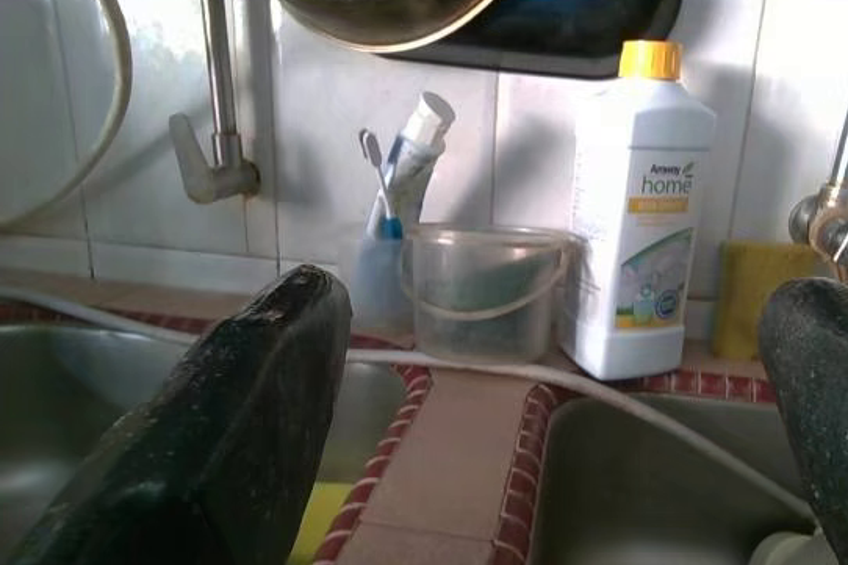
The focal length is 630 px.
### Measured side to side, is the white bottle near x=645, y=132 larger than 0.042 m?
yep

